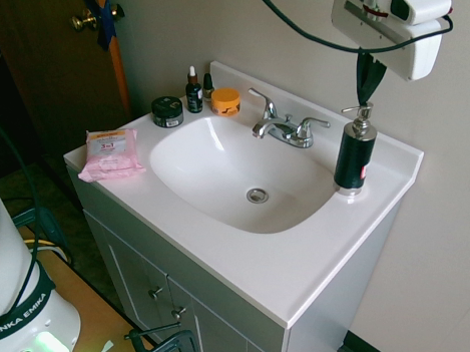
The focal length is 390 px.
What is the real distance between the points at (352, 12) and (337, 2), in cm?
3.8
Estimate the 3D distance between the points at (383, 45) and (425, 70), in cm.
7.3
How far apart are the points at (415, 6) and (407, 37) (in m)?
0.05
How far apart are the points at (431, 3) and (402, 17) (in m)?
0.04
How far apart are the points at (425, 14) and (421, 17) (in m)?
0.006
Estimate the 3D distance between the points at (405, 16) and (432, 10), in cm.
3.1
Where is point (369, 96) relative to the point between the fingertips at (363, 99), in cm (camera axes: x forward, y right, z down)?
-1.4, 0.7, -0.1
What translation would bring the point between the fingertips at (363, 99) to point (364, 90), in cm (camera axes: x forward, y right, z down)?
-2.9, -0.6, -0.7
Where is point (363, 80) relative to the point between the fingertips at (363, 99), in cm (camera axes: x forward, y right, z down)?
-3.5, -0.9, -2.1
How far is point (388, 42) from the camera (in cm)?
55.5
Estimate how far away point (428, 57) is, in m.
0.52
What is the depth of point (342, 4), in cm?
61.0
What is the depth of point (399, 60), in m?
0.55
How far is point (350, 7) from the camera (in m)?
0.60
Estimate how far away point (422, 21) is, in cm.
48.9
